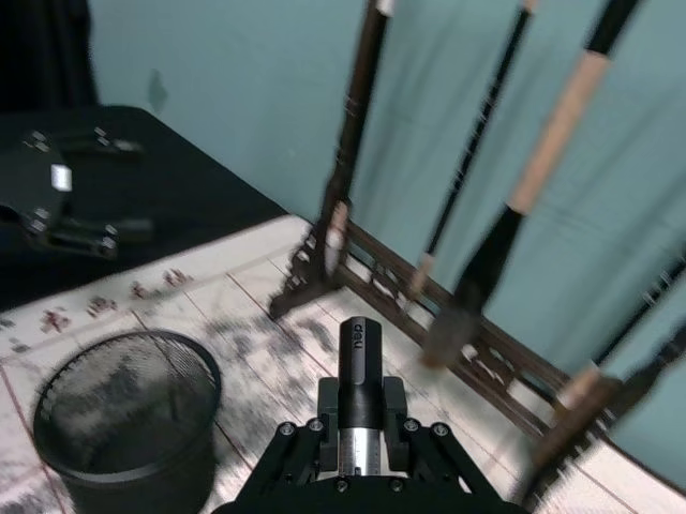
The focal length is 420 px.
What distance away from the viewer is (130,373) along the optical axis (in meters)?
0.269

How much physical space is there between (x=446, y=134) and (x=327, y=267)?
164 millimetres

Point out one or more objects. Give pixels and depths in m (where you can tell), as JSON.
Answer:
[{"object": "black mesh pen holder", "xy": [119, 429]}, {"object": "marker", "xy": [359, 369], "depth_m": 0.163}]

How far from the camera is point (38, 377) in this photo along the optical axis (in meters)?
0.310

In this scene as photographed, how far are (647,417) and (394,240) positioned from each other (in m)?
0.274

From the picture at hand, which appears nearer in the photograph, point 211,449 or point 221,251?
point 211,449

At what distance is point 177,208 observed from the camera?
516mm

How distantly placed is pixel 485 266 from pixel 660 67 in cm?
17.9

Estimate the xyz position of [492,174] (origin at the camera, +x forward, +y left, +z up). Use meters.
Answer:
(0.369, -0.133, 0.073)

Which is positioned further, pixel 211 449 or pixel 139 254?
pixel 139 254

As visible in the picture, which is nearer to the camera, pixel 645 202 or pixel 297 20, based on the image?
pixel 645 202

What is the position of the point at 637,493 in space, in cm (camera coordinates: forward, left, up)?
(32.6, -23.1, -18.4)

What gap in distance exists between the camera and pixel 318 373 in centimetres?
36.2

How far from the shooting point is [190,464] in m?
0.221

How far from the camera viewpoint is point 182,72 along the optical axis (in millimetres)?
648

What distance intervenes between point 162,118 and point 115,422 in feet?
1.916

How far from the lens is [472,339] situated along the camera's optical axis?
304mm

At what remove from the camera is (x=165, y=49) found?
65.9 cm
